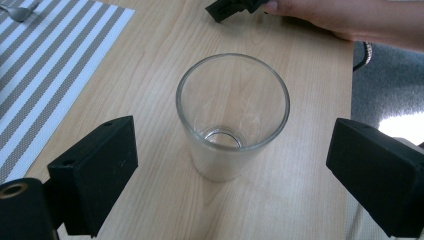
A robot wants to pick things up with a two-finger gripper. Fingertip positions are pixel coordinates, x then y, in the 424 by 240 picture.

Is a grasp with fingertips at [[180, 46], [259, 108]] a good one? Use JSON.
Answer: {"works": false, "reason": "finger_hits_object"}

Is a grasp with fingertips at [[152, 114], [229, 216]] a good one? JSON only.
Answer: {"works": false, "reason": "slips"}

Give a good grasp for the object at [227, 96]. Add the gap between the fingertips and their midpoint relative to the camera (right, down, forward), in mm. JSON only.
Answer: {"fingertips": [[167, 102], [292, 134]], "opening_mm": 86, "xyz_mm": [11, -1, 146]}

